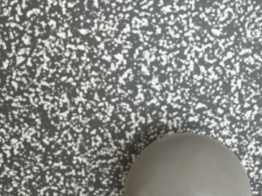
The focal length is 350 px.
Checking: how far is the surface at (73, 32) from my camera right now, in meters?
Around 0.215 meters
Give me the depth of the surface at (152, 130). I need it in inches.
Around 9.0 inches
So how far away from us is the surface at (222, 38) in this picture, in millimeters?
Around 219 millimeters
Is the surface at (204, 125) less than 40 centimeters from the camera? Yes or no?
Yes
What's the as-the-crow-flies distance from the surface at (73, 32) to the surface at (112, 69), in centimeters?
Around 3.1 centimeters
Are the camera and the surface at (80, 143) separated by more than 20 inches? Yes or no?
No
